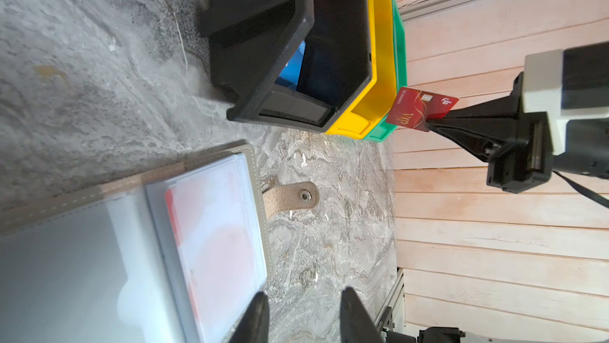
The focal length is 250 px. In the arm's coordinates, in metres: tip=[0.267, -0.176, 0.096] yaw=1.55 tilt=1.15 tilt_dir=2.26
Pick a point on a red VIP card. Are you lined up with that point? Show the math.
Red VIP card: pixel (422, 108)
Where the gripper would land if lowered straight down: (179, 279)
Offset right in the picture ≈ 0.227 m
Offset up in the picture ≈ 0.138 m
Picture right, in the arm's axes = (cos(yaw), sin(yaw)) = (cos(1.55), sin(1.55)) = (0.021, 1.000)
Picture up, in the arm's axes = (-sin(yaw), cos(yaw)) = (-1.000, 0.021)
Move = offset right × picture right + offset up × picture up = 0.227 × (0.021, 1.000) + 0.138 × (-1.000, 0.021) = (-0.133, 0.230) m
Goal = tip + move = (0.267, -0.176) + (-0.133, 0.230) = (0.134, 0.054) m
Length of the move = √((-0.133)² + 0.230²) = 0.266 m
Lined up (within 0.02 m)? 0.266 ≥ 0.02, so no
